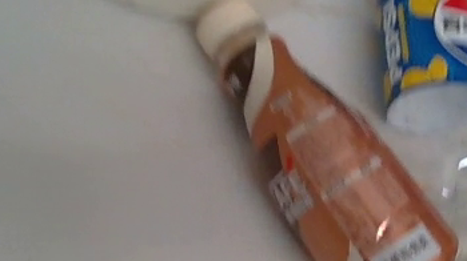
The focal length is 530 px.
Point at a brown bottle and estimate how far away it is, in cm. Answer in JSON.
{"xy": [360, 215], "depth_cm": 22.0}
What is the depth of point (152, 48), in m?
0.264
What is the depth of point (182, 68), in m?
0.268
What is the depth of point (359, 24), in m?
0.337
